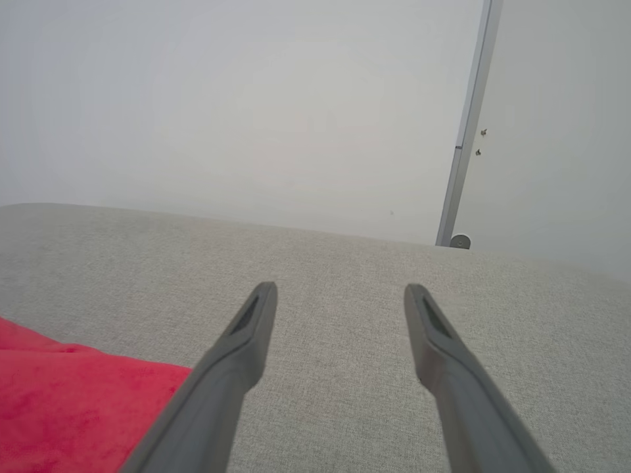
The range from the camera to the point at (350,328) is 11.6 in.
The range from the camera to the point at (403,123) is 23.2 in.
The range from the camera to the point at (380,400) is 9.3 in.
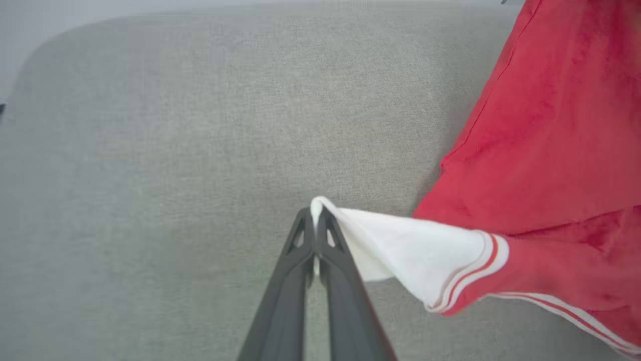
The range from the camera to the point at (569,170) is 8.4 in.
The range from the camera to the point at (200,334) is 7.4 in.
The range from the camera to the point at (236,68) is 10.5 in.
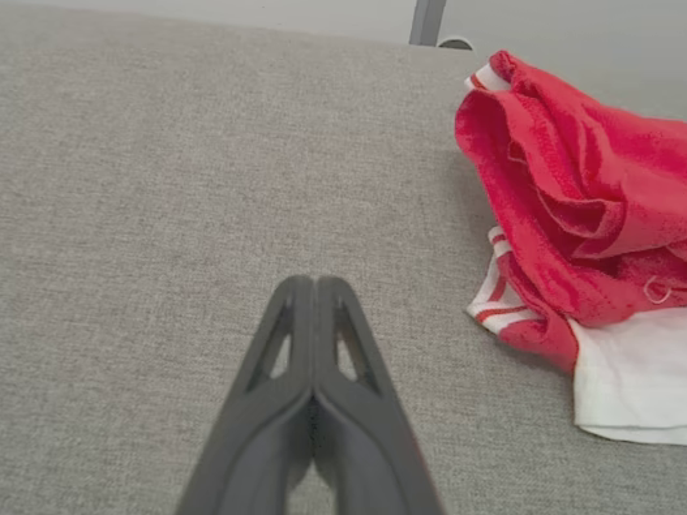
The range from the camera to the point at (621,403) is 8.5 in.
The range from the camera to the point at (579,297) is 8.7 in.
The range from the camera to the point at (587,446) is 8.3 in.
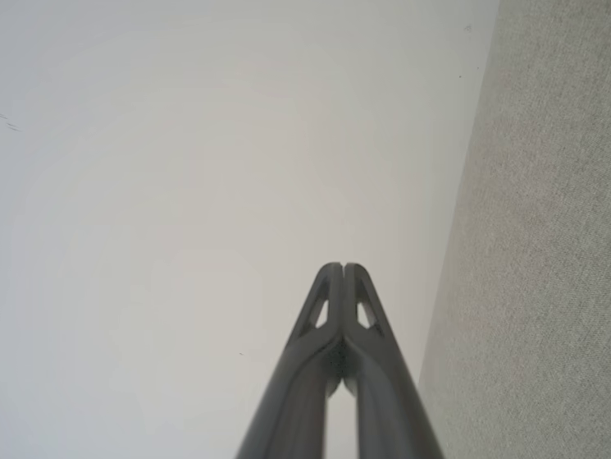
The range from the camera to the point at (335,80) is 22.3 in.
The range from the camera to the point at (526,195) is 9.5 in.
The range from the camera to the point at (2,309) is 30.4 in.
